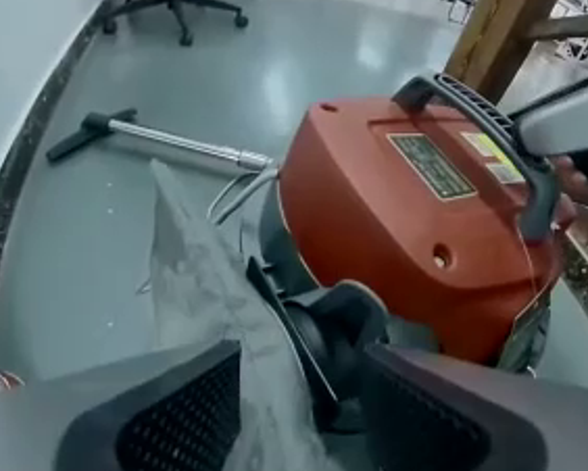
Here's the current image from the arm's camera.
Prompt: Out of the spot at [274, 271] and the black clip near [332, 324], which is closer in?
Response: the black clip near [332, 324]

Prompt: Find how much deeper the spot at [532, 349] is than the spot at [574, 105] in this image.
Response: 8.7 cm

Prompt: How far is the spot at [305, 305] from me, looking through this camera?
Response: 16.4 cm

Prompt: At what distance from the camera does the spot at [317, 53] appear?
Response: 131.0 cm

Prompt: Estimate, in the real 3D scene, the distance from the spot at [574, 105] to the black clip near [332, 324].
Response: 16.5 cm

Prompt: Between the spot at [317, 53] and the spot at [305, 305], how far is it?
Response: 145.2 cm

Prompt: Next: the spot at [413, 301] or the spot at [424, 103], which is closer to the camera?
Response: the spot at [413, 301]

